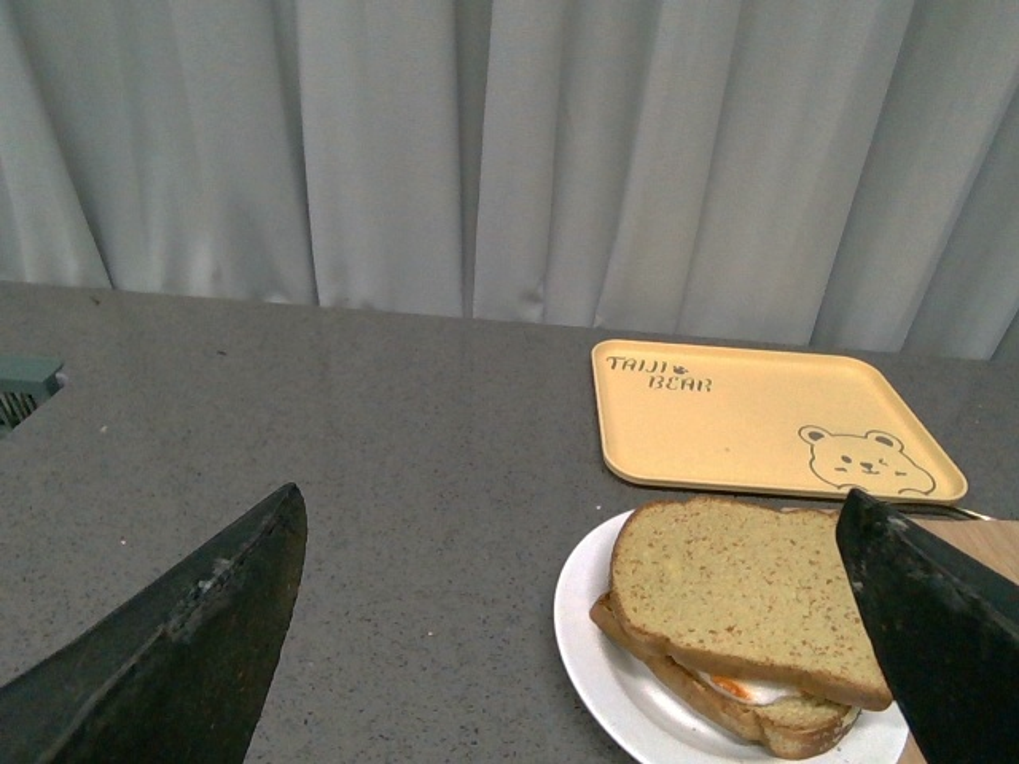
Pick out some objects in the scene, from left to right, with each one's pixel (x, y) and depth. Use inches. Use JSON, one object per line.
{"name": "white plate", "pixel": [647, 720], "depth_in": 12.9}
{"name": "yellow bear tray", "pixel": [704, 417], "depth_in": 23.9}
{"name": "brown bread sandwich", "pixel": [747, 613], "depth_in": 13.3}
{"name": "gray curtain", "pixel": [825, 174], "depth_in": 25.0}
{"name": "wooden cutting board", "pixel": [995, 543], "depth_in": 18.5}

